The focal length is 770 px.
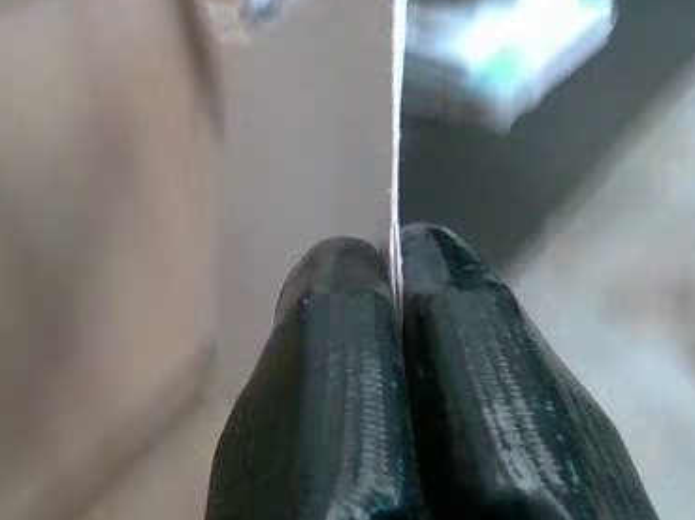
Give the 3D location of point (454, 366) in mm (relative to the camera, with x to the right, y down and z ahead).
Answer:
(9, 9, 67)

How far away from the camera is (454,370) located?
0.066m

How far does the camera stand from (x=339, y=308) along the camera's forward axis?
7.2 cm

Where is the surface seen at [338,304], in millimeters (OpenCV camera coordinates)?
(-1, 4, 72)

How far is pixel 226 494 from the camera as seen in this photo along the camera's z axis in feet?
0.202

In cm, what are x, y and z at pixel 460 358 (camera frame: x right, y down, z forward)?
(1.0, 0.8, 6.7)

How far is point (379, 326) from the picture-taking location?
7.1 cm

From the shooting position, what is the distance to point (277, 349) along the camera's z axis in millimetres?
70

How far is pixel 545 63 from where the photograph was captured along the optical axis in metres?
0.716

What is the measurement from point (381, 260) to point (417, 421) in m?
0.022

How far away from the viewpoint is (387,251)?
0.087m

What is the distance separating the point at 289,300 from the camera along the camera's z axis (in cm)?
7.7

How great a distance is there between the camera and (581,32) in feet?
2.461
